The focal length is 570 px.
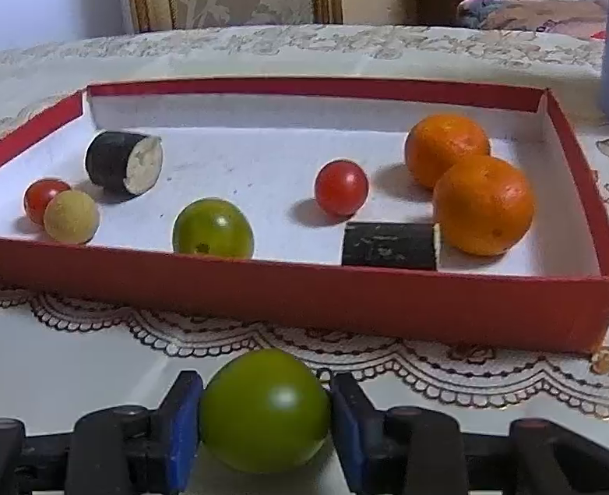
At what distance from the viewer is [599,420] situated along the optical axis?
0.536ft

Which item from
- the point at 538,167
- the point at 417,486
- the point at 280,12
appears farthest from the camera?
the point at 280,12

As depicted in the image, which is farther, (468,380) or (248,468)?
(468,380)

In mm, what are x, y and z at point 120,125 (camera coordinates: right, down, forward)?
(-130, -87, 391)

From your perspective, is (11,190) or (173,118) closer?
(11,190)

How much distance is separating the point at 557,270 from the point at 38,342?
214 millimetres

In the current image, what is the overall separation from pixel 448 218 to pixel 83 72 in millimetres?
473

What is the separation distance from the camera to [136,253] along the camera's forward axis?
0.202 metres

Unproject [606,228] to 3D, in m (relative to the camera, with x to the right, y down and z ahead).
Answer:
(0.114, -0.007, 0.198)

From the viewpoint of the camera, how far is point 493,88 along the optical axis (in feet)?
1.068

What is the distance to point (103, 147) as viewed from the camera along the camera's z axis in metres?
0.294

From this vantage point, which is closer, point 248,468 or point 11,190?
point 248,468

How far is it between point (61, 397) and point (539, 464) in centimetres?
16.5

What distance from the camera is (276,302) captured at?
204mm

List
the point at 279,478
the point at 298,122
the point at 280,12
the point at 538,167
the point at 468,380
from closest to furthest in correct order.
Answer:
the point at 279,478 < the point at 468,380 < the point at 538,167 < the point at 298,122 < the point at 280,12

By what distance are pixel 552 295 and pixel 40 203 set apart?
239 mm

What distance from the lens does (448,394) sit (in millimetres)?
181

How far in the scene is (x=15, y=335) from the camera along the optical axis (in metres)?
0.217

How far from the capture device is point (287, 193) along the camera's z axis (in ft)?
0.972

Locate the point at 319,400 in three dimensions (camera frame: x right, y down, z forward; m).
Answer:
(0.004, 0.035, 0.131)

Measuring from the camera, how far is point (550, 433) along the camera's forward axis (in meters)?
0.085

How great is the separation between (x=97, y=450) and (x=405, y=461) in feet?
0.168

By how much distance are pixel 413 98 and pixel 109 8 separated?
844mm
